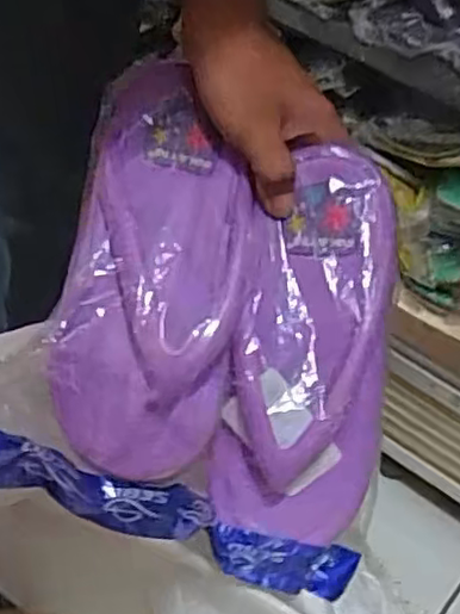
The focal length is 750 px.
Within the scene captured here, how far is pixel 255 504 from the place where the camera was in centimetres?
48.3

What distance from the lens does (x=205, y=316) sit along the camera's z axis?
440mm

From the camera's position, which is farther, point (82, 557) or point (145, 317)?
point (82, 557)

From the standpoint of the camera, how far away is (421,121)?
84.1cm

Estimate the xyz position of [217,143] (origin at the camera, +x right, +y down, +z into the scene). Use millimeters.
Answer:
(-9, -100, 496)

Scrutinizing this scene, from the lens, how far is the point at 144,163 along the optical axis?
483 mm

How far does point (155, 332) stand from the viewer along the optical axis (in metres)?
0.436

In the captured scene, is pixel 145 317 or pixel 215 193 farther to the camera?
pixel 215 193

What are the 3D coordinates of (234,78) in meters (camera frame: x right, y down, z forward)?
(0.001, -0.131, 0.471)

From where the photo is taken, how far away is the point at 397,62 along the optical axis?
815mm

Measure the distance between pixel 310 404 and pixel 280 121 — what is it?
0.171m

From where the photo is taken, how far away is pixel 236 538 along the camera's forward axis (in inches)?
18.74

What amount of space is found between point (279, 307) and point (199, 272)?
5.4 cm

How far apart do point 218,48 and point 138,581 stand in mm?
382

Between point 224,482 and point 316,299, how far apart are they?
0.133 meters

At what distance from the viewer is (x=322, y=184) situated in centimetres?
48.2

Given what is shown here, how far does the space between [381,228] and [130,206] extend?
0.504ft

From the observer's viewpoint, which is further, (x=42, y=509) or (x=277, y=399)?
(x=42, y=509)

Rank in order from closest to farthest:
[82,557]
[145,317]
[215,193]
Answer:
[145,317] → [215,193] → [82,557]

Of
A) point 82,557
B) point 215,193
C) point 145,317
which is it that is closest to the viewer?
point 145,317

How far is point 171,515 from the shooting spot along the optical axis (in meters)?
0.439

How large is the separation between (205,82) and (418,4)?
1.329 ft

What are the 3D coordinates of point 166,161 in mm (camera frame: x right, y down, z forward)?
(-41, -88, 487)
